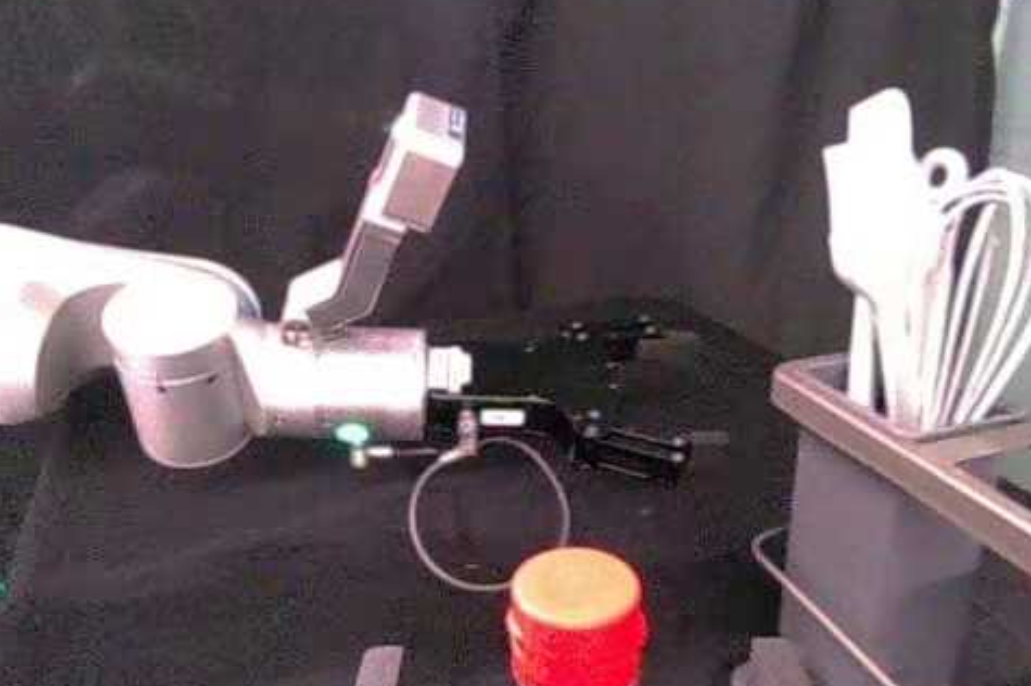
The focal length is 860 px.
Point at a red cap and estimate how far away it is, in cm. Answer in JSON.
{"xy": [576, 624], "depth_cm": 18.0}
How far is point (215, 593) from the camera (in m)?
0.467
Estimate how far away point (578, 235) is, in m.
0.892
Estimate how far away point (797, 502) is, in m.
0.340
